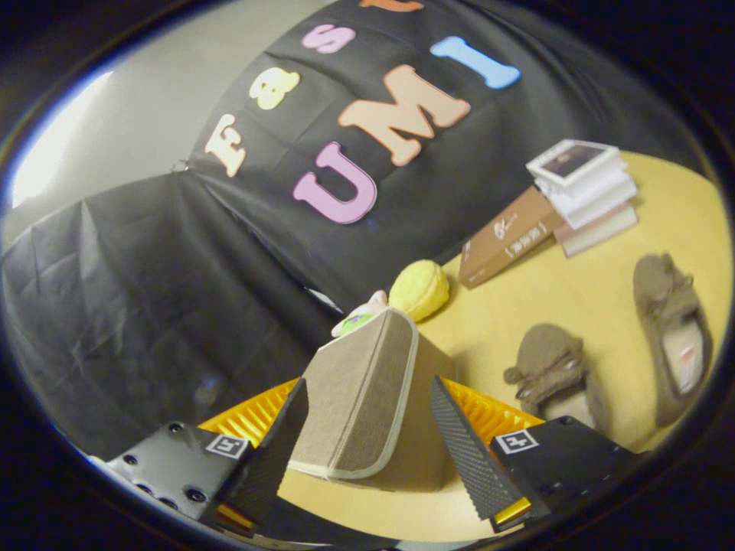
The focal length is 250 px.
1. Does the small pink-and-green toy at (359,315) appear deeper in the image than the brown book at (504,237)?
Yes
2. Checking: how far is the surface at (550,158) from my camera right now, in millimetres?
Approximately 463 mm.
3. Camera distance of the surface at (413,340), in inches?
Maybe 12.4 in.
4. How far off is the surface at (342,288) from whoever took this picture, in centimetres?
Around 113.7 cm.
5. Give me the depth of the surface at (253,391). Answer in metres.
Close to 0.670 m.
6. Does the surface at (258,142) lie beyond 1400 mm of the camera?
No
